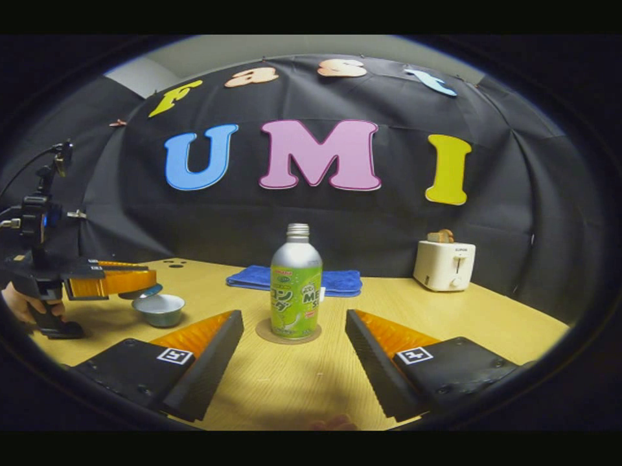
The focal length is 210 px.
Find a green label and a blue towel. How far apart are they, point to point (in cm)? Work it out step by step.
Green label: pixel (295, 282), depth ≈ 23.9 cm
Blue towel: pixel (341, 280), depth ≈ 49.7 cm
Offset in the image plane ≈ 12.9 cm
Depth offset = 49.7 − 23.9 = 25.8 cm
Total distance = √(offset in the image plane² + depth offset²) = √(12.9² + 25.8²) = 28.8 cm
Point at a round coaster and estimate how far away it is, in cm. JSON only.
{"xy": [263, 327], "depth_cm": 28.1}
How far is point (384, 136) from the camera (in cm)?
49.7
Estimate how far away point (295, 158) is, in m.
0.561
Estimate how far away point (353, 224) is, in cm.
57.8
